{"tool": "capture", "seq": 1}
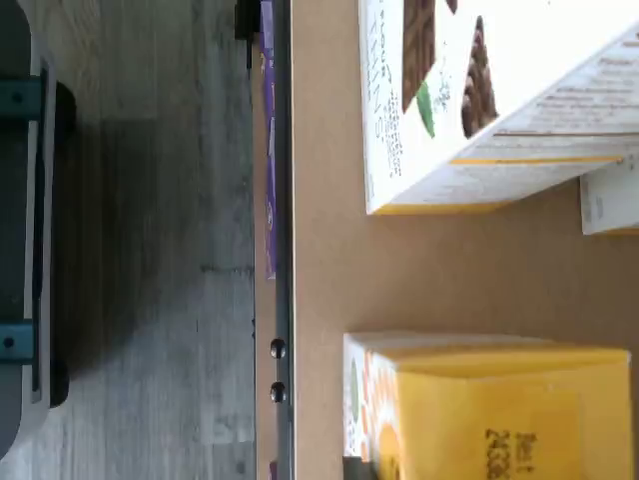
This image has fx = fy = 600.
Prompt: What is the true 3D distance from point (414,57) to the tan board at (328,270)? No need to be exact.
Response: 4 inches

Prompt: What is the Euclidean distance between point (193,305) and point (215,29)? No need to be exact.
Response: 18 inches

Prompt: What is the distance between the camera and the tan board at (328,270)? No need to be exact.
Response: 10 inches

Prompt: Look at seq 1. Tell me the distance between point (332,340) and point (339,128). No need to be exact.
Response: 3 inches

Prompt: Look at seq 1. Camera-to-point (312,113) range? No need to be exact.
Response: 10 inches

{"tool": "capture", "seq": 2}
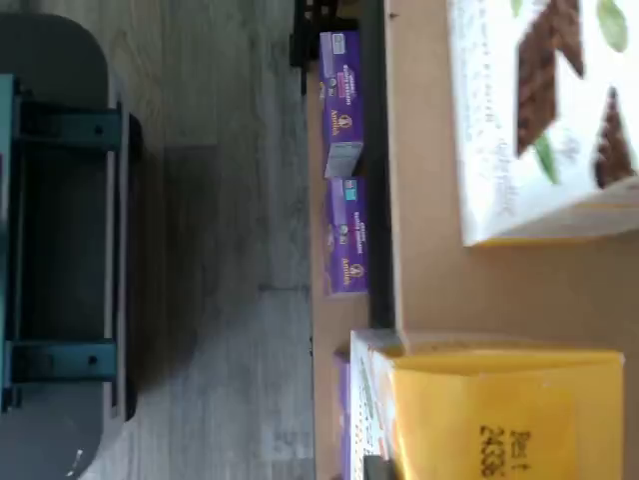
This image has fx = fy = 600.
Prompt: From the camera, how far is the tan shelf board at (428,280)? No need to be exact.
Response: 10 inches

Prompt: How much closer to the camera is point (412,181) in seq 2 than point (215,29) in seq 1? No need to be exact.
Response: 29 inches

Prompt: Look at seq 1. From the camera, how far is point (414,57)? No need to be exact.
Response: 7 inches

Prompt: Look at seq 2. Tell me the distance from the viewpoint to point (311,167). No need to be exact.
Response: 37 inches

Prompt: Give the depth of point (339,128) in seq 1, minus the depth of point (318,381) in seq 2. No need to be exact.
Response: -26 inches

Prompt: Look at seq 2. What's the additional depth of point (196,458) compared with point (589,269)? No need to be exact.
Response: 27 inches

